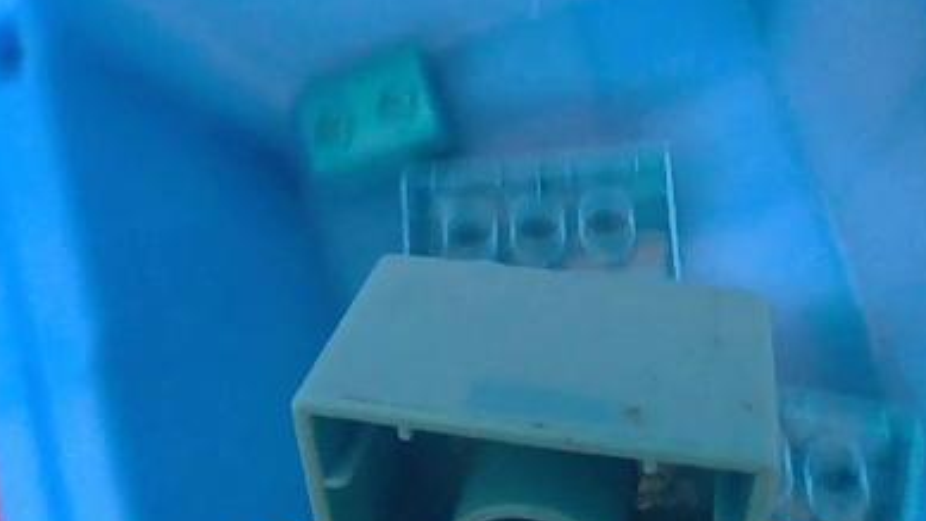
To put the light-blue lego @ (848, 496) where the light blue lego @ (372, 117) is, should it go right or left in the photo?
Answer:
left
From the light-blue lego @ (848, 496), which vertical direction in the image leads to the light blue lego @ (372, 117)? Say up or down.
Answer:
up
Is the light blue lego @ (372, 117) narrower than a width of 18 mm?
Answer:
nope
